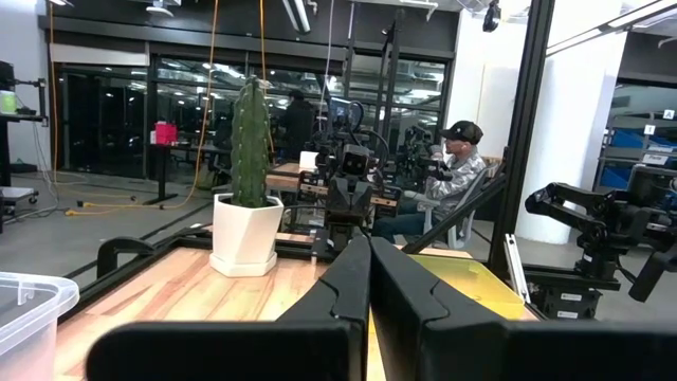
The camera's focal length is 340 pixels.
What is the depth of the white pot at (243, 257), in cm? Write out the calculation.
Actual span ≈ 11.8 cm
Edges: (212, 234), (275, 238)
Span in the image = √((275 − 212)² + (238 − 234)²) = 63 px
Depth = focal length × actual span / span in the image = 340 × 11.8 / 63 = 63.7 cm
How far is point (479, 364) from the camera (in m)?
0.040
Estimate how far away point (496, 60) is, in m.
4.227
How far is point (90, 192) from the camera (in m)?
4.426
